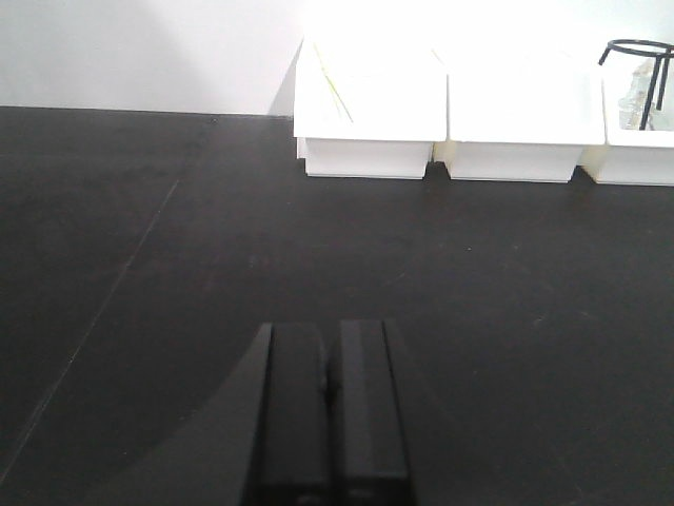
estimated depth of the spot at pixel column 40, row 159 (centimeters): 59
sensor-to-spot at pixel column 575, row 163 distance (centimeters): 56
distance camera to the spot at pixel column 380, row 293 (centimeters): 39
